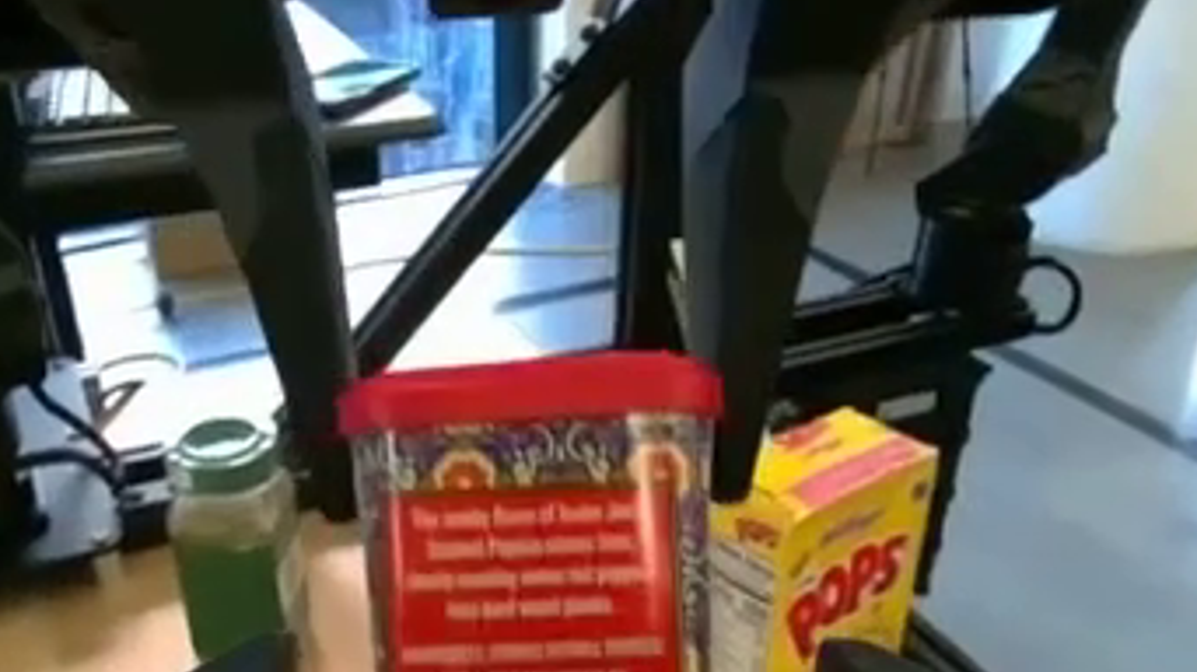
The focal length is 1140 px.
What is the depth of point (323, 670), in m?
0.487
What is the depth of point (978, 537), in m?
1.996
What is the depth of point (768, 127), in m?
0.143
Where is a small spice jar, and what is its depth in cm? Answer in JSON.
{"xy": [232, 523], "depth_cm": 43.8}
